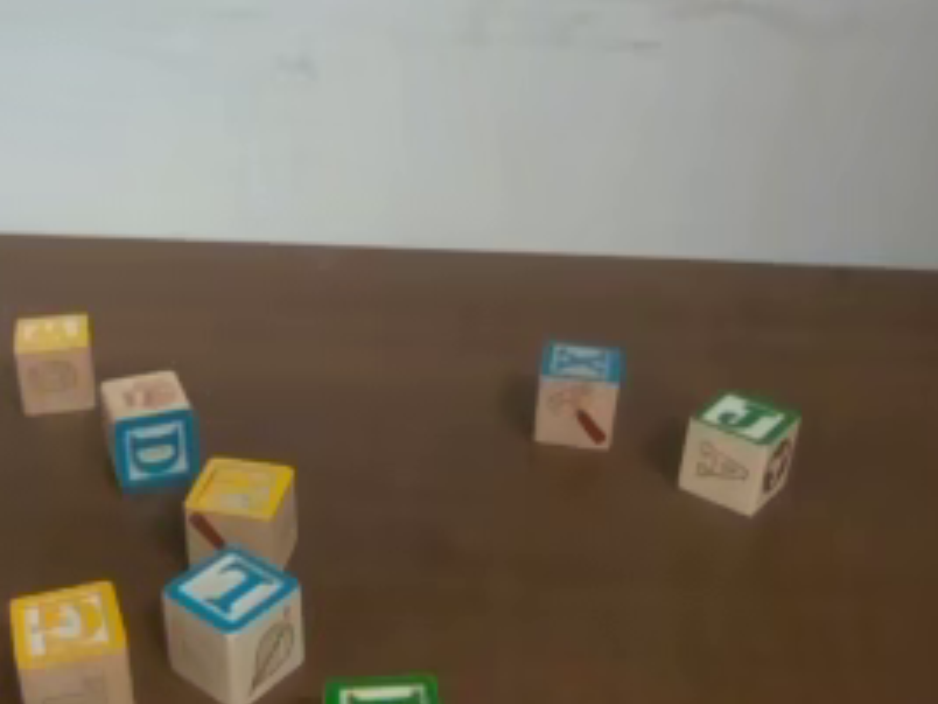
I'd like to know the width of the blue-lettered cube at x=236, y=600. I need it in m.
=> Roughly 0.043m.
